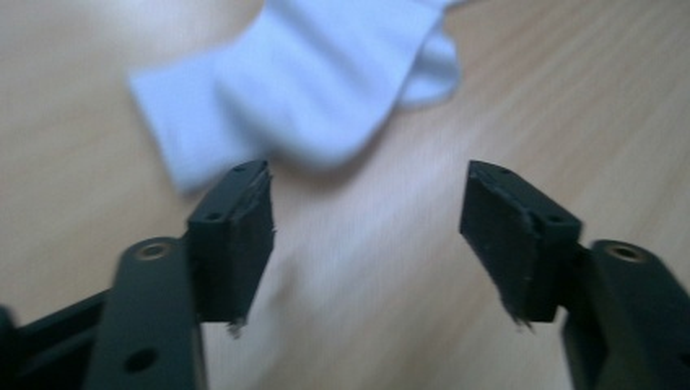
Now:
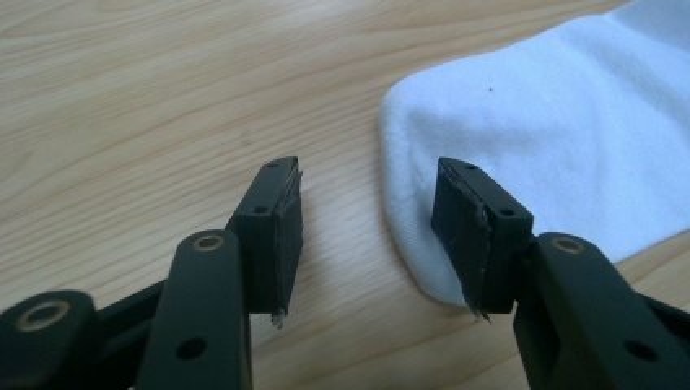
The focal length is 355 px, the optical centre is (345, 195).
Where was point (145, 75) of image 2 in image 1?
out of view
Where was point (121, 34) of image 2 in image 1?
out of view
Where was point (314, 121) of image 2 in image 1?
out of view
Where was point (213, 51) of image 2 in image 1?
out of view
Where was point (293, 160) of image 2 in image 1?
on the gripper
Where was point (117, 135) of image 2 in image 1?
out of view
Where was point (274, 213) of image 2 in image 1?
on the gripper
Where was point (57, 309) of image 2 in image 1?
on the gripper
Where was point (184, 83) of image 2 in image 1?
out of view
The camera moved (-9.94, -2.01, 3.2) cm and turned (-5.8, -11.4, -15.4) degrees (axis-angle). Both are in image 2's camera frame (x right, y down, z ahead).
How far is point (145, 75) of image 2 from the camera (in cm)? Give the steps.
In image 1: out of view, so can't triangulate
Estimated depth ≈ 13.4 cm
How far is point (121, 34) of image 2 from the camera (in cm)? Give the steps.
In image 1: out of view, so can't triangulate
Estimated depth ≈ 14.1 cm
